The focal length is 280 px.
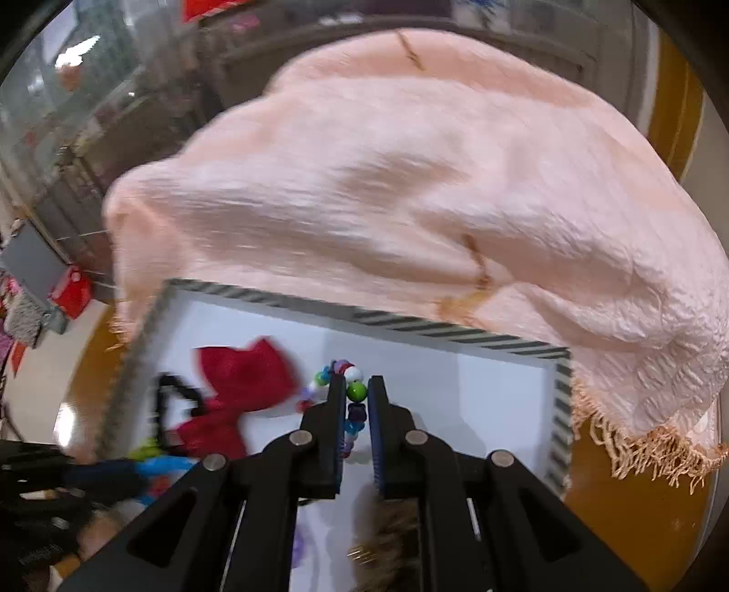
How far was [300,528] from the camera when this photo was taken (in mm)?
137

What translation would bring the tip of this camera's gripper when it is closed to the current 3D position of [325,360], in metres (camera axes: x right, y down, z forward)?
(-0.021, -0.001, 0.067)

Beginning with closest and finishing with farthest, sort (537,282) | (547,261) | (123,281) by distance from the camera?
(547,261), (537,282), (123,281)

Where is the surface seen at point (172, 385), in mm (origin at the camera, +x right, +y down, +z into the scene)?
(-148, 61, 190)

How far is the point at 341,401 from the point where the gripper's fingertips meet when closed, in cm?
2.9

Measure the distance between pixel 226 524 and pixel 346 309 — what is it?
142 mm

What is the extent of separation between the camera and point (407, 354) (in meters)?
0.190

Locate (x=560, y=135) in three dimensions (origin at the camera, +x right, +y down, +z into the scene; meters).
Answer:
(0.153, -0.129, 0.132)

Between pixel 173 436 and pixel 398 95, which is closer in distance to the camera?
pixel 173 436

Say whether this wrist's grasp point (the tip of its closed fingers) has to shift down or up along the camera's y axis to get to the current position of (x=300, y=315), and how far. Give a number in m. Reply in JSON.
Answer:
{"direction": "up", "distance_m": 0.033}

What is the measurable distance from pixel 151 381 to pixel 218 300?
10.3cm

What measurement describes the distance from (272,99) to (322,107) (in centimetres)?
8.1

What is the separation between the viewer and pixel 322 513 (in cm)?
14.2

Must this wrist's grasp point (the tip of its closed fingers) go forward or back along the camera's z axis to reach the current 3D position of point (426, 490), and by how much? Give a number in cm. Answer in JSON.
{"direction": "back", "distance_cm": 7.2}

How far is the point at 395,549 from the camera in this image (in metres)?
0.110

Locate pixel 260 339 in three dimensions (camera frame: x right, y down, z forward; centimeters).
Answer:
(-6.3, 1.9, 18.2)

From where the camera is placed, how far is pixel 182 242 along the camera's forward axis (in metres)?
0.262

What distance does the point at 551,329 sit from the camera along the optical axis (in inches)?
6.48

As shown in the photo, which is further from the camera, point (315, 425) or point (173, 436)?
point (173, 436)

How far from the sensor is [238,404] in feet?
0.556

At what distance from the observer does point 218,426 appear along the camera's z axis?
0.536ft

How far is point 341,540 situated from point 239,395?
0.386 ft

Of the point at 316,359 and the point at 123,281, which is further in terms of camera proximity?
the point at 123,281

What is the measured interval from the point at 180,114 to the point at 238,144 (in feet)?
1.575

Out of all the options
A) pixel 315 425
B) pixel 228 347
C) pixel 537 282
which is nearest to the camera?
pixel 315 425

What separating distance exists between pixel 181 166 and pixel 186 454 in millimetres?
235

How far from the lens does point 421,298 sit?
215 mm
